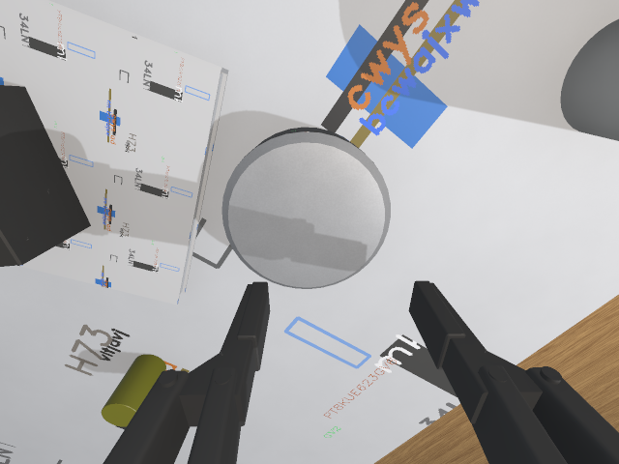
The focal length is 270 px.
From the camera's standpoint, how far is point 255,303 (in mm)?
106

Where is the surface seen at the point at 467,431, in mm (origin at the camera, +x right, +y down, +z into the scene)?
(920, 1162, 1591)

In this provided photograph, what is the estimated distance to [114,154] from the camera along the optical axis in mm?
141

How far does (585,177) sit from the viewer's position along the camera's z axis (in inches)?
6.43

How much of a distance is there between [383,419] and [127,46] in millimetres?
332

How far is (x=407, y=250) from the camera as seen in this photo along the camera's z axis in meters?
0.183

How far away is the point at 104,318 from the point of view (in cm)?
20.3

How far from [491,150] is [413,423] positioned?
10.09 inches

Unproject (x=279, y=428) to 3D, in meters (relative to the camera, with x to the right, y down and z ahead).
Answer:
(-0.029, 0.190, 0.264)

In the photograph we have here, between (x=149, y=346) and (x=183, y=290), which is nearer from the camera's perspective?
(x=183, y=290)

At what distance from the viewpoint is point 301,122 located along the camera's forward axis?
0.485ft

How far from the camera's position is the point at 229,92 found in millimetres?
141

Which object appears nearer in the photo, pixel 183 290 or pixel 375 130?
pixel 375 130

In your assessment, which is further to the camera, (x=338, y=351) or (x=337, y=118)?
(x=338, y=351)

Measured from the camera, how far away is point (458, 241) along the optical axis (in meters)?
0.180

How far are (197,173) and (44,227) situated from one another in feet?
0.242

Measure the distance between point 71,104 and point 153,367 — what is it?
18.5 centimetres
